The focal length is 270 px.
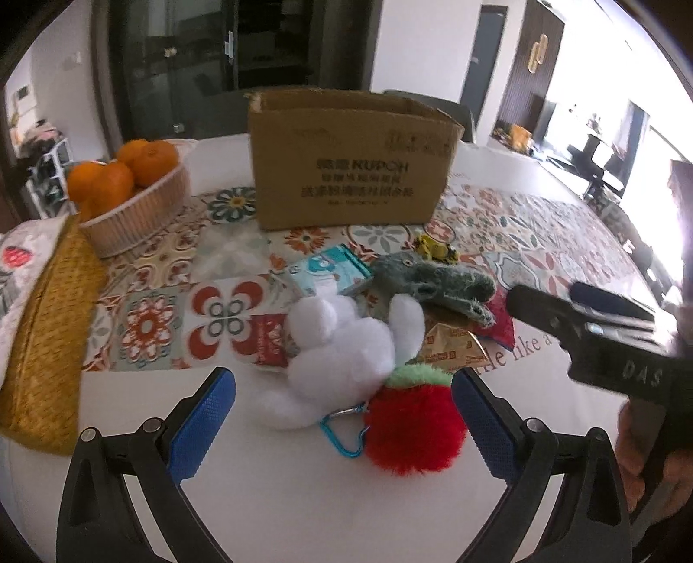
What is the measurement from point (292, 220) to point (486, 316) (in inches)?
9.26

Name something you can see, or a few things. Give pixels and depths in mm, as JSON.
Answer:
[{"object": "strawberry plush", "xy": [413, 426], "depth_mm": 146}]

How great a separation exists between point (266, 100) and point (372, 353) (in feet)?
1.153

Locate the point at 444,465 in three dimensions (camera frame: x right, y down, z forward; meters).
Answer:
(0.070, 0.118, 0.147)

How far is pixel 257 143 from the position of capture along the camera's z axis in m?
0.218

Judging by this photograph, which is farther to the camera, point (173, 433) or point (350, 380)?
point (350, 380)

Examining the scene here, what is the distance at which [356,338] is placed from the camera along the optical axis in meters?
0.176

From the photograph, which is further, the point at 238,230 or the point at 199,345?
the point at 238,230

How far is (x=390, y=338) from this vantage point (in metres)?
0.186

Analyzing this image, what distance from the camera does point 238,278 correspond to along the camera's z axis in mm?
269

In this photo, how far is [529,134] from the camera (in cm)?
182.2

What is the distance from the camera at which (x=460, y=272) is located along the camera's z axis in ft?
0.672

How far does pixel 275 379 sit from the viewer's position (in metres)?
0.209

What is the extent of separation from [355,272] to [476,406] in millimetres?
181

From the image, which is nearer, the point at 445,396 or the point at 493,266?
the point at 445,396

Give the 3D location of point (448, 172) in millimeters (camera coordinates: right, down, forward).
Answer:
(129, -150, 283)

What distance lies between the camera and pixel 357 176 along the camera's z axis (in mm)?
272

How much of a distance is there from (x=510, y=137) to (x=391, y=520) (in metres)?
3.066
